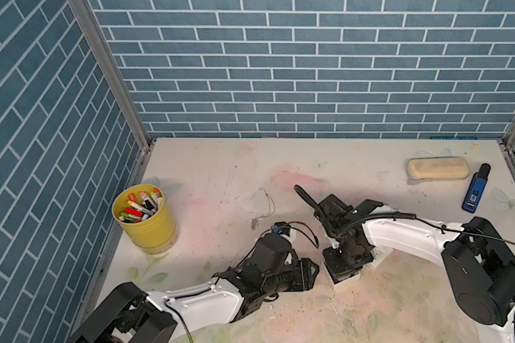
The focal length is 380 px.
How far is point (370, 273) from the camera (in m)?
0.949
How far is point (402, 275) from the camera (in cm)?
95.2
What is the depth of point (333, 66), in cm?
106.0
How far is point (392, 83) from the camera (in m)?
1.106
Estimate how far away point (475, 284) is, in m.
0.521
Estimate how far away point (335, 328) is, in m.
0.866
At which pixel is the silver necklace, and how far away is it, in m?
(254, 223), 1.036 m
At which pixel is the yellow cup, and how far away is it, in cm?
(156, 233), 89.5 cm
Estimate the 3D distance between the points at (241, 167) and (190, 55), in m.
0.345
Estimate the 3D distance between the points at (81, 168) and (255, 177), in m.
0.447
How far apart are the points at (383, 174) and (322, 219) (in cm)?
41.4
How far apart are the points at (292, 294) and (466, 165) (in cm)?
62.7
